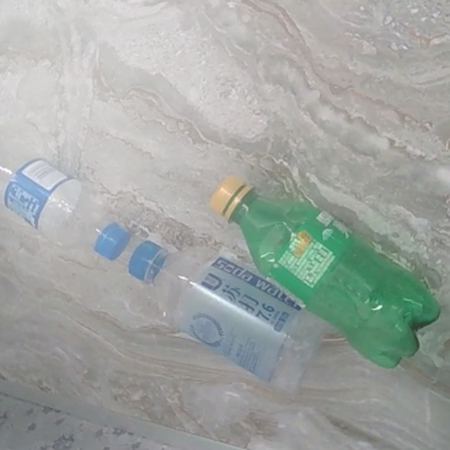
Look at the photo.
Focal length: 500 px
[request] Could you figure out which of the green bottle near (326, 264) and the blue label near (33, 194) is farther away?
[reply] blue label
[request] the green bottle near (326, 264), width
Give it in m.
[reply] 0.056
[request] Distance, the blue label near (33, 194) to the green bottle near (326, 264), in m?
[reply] 0.259
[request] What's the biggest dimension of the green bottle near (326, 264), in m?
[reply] 0.158
